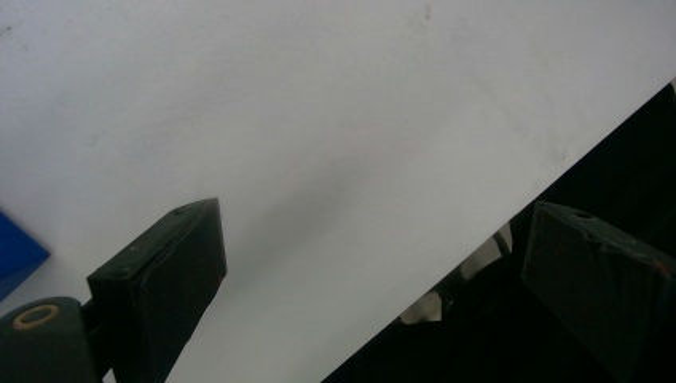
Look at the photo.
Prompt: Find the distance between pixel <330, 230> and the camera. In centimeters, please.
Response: It's about 18.1 centimeters away.

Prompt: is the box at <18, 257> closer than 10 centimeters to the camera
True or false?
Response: False.

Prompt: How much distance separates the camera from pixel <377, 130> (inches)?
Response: That's 7.0 inches.

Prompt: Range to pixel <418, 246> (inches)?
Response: 7.5 inches, roughly.

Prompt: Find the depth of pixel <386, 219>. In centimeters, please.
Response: Approximately 18.6 centimeters.

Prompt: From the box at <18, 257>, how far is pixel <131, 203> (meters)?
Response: I'd say 0.047 meters.

